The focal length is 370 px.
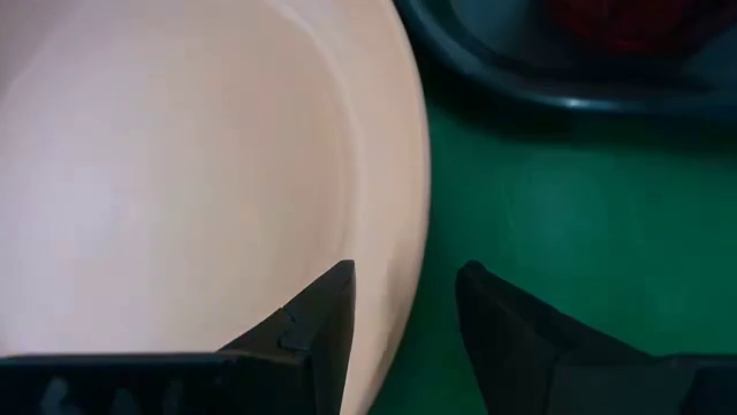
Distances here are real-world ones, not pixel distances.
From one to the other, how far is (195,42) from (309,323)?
0.167 m

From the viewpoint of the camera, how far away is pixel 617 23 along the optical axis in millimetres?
139

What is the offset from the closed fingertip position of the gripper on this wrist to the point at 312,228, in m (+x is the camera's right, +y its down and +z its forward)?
(-0.034, -0.013, 0.039)

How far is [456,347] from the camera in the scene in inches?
5.25

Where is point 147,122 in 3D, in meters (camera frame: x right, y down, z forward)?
(-0.106, -0.042, 0.174)

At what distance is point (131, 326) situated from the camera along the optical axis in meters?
0.154

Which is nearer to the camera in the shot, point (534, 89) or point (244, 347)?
point (244, 347)

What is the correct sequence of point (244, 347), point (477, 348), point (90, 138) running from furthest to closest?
point (90, 138) > point (477, 348) > point (244, 347)

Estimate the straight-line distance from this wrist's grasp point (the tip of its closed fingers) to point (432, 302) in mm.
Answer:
34

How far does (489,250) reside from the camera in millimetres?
138

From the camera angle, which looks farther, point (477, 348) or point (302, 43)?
point (302, 43)

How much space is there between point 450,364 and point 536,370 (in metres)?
0.074

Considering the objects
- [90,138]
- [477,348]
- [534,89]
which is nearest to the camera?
[477,348]

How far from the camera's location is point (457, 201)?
0.474 feet

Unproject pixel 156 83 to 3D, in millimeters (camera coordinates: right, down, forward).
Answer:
(-104, -62, 178)

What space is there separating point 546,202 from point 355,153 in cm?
7.4

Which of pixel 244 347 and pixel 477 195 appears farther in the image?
pixel 477 195

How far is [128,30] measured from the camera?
0.184 meters

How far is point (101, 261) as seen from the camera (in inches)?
6.46

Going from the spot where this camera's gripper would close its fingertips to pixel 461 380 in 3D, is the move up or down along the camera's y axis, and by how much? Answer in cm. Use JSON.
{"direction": "down", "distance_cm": 4.0}

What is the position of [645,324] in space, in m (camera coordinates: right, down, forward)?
(0.091, 0.037, 0.123)

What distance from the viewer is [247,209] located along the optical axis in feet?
0.511

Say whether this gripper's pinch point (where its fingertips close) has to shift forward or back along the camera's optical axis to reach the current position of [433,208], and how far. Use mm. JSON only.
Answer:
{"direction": "forward", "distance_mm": 37}

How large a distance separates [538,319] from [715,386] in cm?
3.4

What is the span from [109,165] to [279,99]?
0.088m

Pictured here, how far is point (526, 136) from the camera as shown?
0.473 feet

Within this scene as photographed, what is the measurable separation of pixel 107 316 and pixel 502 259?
0.539ft
